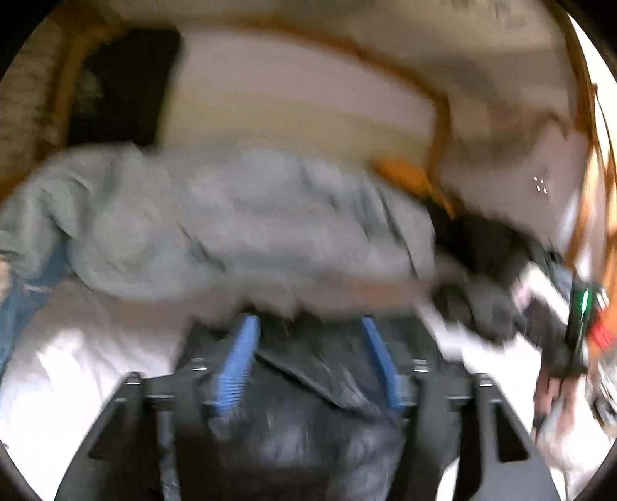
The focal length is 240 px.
Pixel (185, 211) lies at roughly 19.1 inches from the camera.
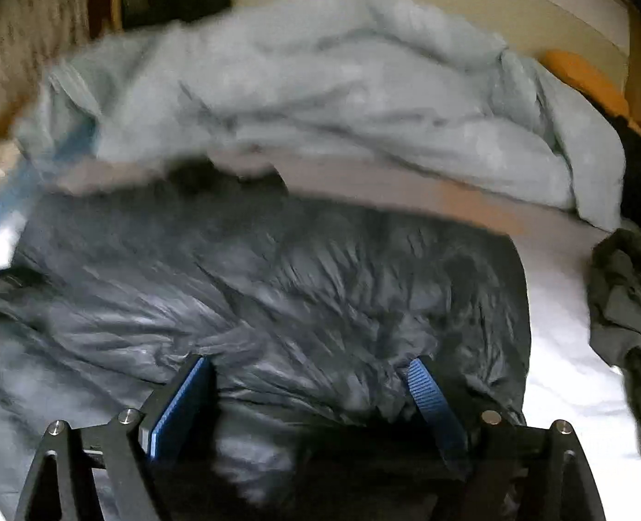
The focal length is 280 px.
Pixel (78, 357) lies at roughly 4.1 inches from the camera.
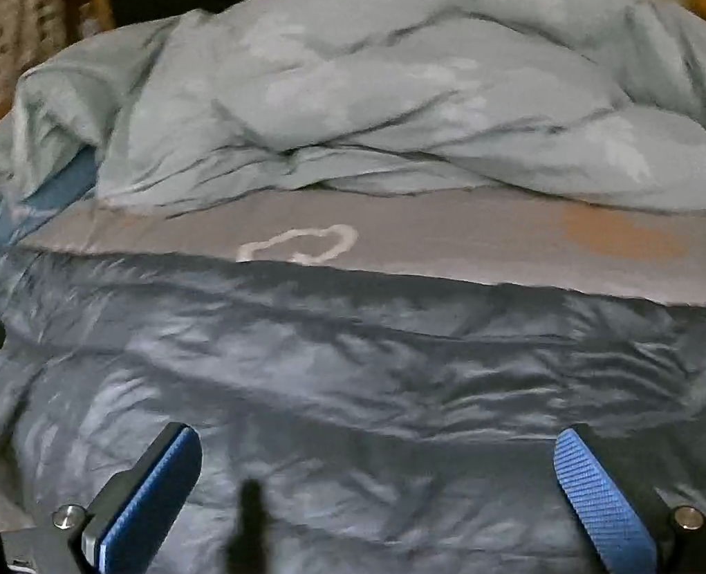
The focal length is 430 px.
Pixel (123, 85) lies at roughly 24.5 inches from the camera.
